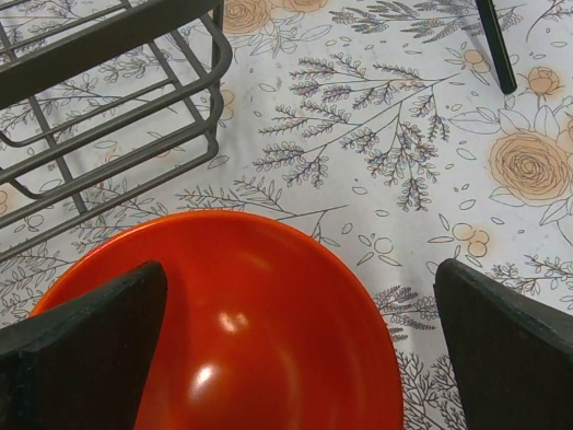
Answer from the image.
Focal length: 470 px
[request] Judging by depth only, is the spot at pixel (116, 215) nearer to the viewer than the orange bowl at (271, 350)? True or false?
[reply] false
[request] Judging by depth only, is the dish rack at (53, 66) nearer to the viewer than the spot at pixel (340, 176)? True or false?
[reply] true
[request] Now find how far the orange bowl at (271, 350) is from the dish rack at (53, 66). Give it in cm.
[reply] 11.2 cm
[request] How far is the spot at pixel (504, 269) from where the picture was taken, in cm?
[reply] 20.1 cm
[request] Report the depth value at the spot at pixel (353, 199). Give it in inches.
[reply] 8.6 in
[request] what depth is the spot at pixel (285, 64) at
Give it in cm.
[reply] 25.6 cm
